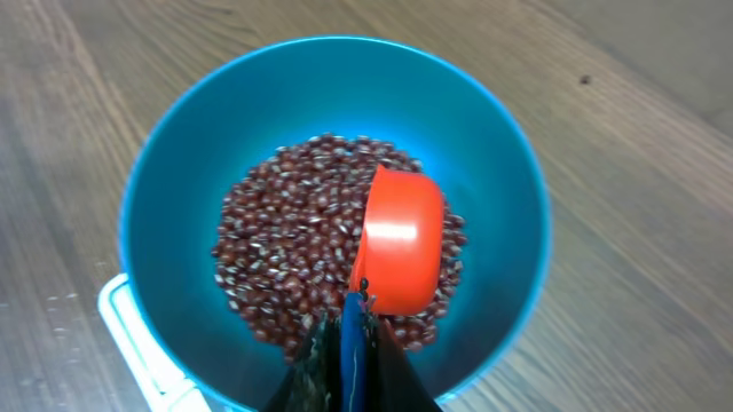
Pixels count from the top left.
- left or right for the orange scoop
Tell me briefly.
- Hmm, right.
- Give me the side offset to the scale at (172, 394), measured from the fingertips. Roughly is fine. Tell me briefly.
- Approximately 10 cm left.
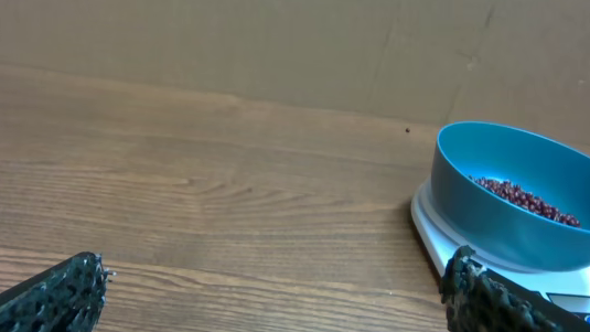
- left or right for the scale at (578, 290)
Tell me briefly.
- Hmm, right.
- Give me the side offset to the blue bowl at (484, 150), measured from the fingertips. Roughly is fine. Tell me briefly.
- Approximately 23 cm right.
